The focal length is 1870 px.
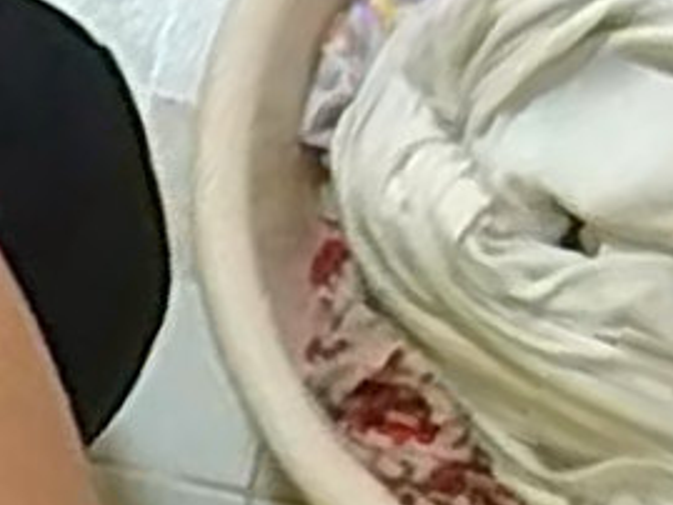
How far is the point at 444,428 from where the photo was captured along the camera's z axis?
0.62 meters

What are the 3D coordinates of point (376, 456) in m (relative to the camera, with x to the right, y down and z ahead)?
(0.013, 0.068, 0.623)

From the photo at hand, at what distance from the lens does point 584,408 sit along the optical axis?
61.3 cm

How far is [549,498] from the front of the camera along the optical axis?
633mm

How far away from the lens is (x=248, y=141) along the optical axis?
0.68 metres

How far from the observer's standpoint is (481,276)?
59.8cm

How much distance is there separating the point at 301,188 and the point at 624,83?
0.479 ft

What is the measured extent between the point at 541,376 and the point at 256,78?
0.16m

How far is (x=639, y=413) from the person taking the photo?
61.2 centimetres

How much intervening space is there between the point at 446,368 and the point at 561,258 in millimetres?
53

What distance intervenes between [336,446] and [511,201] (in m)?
0.10

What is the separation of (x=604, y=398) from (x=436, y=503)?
0.07m

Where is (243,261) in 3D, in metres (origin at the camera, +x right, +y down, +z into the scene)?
(-0.032, 0.003, 0.654)

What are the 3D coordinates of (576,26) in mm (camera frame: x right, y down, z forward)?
(77, -73, 596)

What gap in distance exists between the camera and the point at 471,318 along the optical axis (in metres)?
0.60

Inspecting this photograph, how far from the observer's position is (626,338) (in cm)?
60.2

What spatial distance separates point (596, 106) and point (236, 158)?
0.462 ft

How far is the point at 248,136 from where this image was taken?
0.68 m
